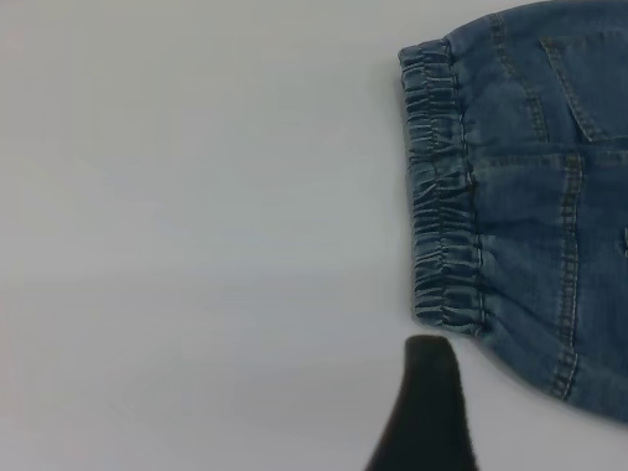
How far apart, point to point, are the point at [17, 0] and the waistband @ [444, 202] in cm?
42.7 cm.
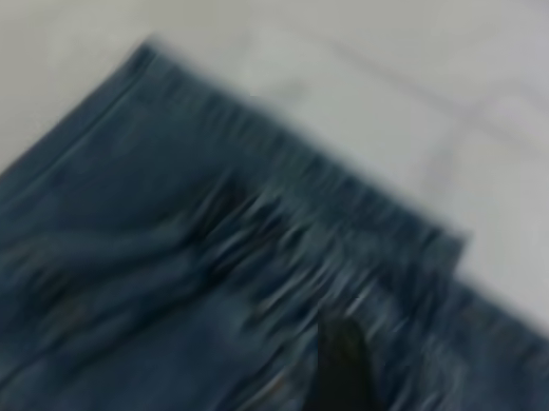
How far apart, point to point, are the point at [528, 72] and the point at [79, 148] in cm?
25.2 cm.
